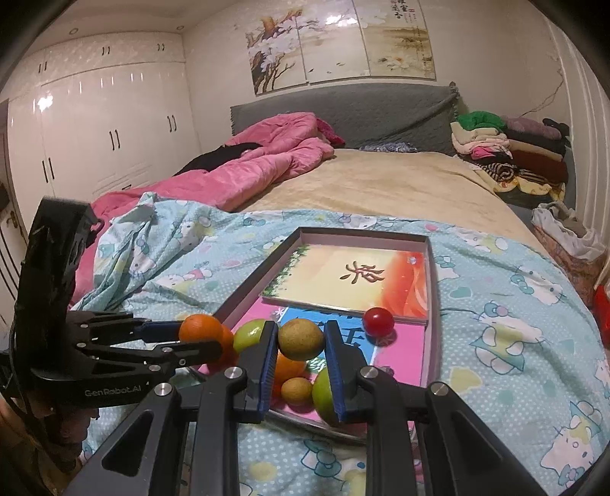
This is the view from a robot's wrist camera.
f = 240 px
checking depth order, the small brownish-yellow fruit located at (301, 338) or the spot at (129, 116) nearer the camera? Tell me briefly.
That's the small brownish-yellow fruit located at (301, 338).
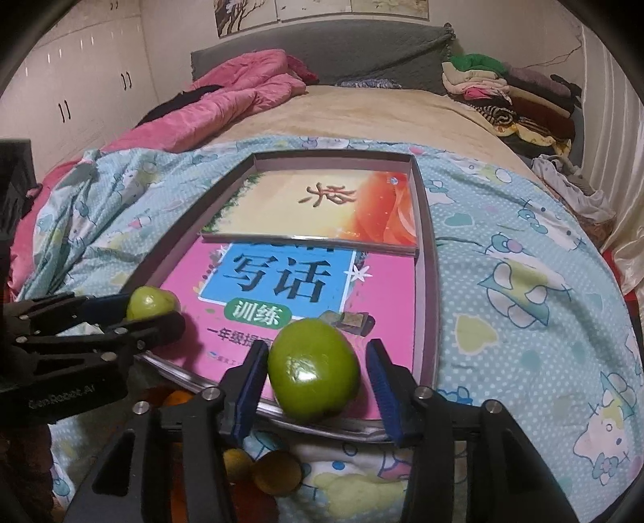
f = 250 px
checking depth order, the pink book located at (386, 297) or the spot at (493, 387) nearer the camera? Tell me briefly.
That's the spot at (493, 387).
